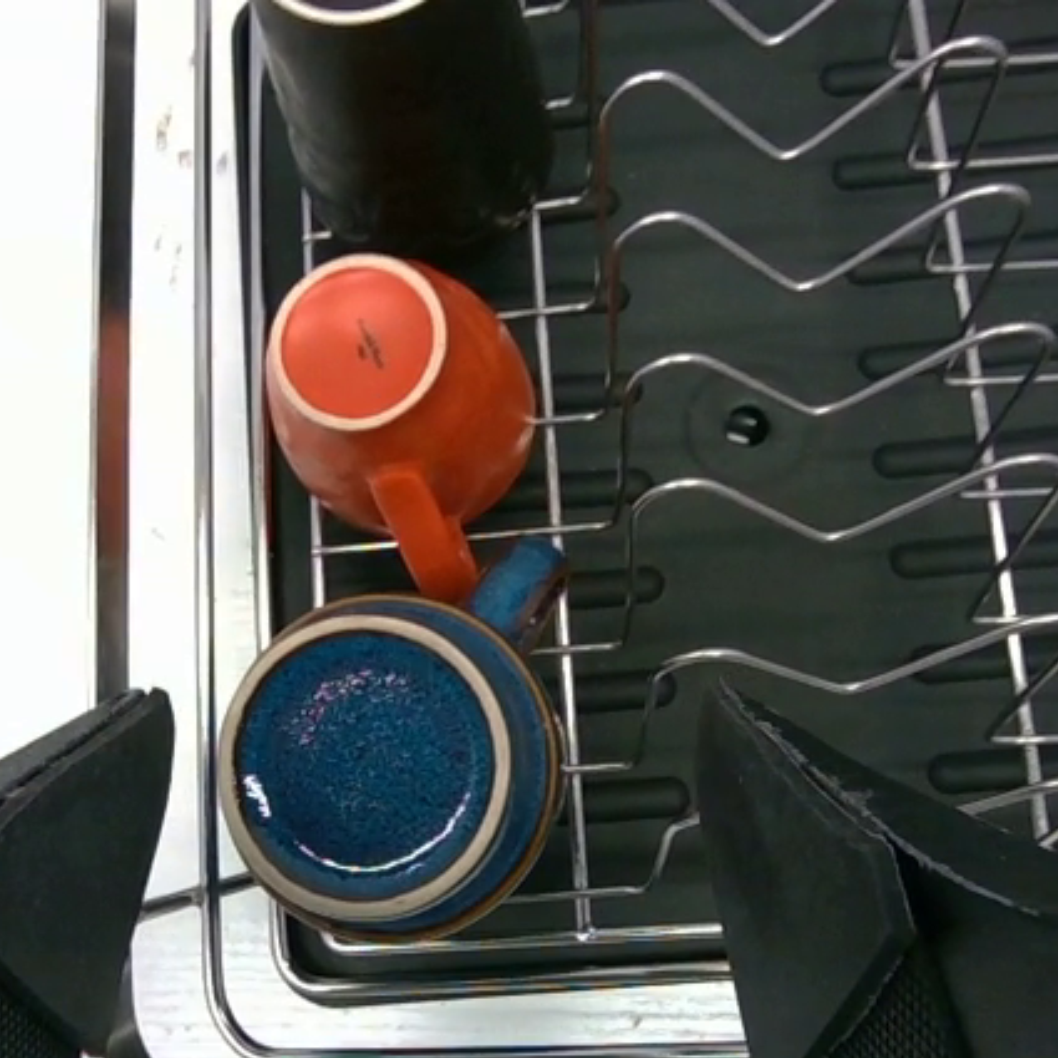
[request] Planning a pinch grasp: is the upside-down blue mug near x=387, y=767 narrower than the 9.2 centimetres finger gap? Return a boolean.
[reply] true
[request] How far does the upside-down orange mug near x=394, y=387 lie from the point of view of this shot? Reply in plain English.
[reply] The depth of the upside-down orange mug near x=394, y=387 is 19.9 centimetres.
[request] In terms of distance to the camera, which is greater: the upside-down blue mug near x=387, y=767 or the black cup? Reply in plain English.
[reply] Between the upside-down blue mug near x=387, y=767 and the black cup, the object deeper in the scene is the black cup.
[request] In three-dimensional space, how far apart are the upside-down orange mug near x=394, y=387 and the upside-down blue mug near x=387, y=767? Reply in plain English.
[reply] The real-world distance between the upside-down orange mug near x=394, y=387 and the upside-down blue mug near x=387, y=767 is approximately 8.1 centimetres.
